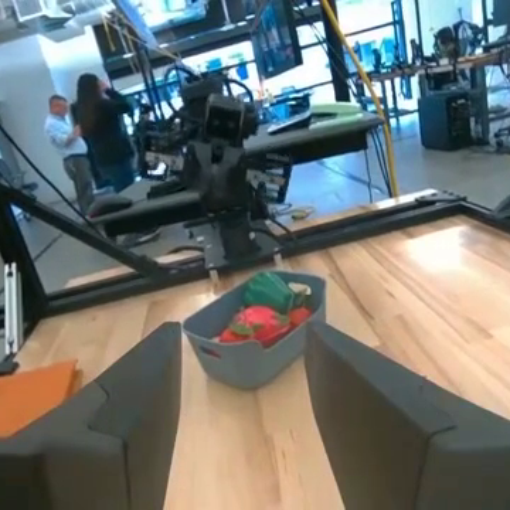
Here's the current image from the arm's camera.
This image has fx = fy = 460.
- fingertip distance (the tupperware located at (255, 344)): 0.328 m
